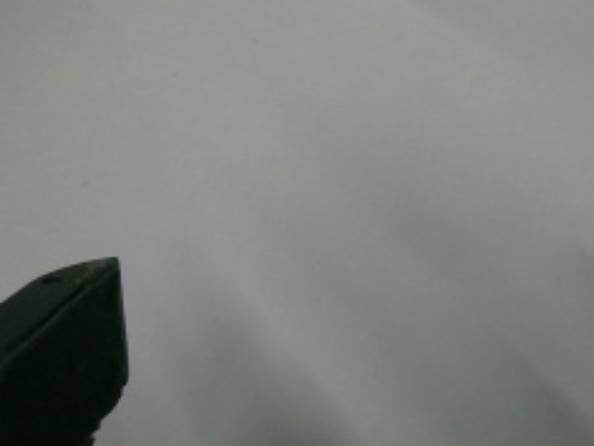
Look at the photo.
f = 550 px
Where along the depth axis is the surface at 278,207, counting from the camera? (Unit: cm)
It's about 14.9 centimetres away.

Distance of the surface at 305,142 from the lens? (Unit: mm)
Approximately 161 millimetres.

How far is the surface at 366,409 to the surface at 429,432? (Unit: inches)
About 0.5 inches, straight-line.

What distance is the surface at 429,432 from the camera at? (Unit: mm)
Close to 111 millimetres.

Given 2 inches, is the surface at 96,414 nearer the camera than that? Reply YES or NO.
NO

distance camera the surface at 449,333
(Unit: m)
Around 0.122 metres.

